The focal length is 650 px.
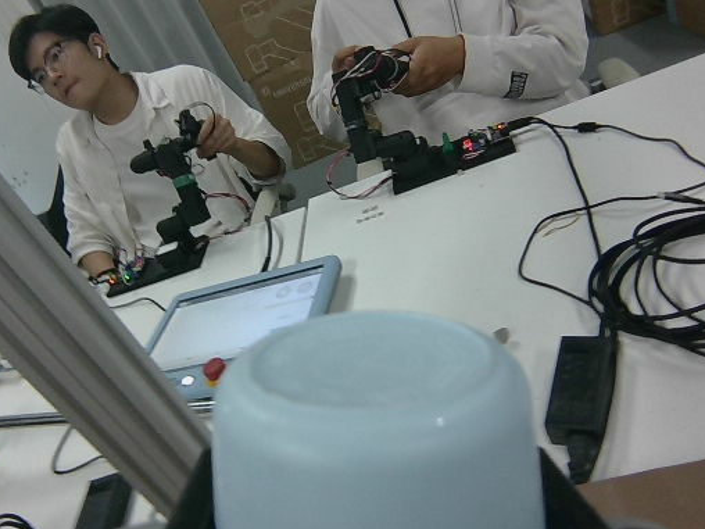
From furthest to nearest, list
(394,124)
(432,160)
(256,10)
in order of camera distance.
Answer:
(256,10), (394,124), (432,160)

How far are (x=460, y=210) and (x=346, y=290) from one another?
202mm

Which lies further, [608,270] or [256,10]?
[256,10]

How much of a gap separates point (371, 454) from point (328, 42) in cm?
136.5

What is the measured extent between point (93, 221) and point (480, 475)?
5.274 ft

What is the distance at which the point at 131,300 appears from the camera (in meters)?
1.12

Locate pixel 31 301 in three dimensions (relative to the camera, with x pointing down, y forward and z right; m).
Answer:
(0.020, 0.340, -0.172)

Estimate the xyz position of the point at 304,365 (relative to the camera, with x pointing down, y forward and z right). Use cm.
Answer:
(1.9, 12.0, -0.9)

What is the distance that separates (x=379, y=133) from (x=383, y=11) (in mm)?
399

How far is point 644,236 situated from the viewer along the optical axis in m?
0.72

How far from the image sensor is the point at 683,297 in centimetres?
65.8

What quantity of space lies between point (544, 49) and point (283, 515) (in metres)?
1.25

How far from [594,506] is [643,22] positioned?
2774 mm

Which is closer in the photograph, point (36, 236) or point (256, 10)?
point (36, 236)

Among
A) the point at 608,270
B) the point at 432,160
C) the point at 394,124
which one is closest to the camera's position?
the point at 608,270

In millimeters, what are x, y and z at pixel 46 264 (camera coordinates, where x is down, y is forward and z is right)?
(0, 336, -162)

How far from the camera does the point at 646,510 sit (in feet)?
1.47

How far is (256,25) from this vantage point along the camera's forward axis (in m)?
2.66

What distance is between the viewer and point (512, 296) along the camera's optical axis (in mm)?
759

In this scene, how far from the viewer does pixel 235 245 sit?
1.12 meters

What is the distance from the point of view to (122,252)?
62.48 inches

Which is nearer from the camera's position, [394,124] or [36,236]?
[36,236]

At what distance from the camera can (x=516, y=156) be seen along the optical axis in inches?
38.50
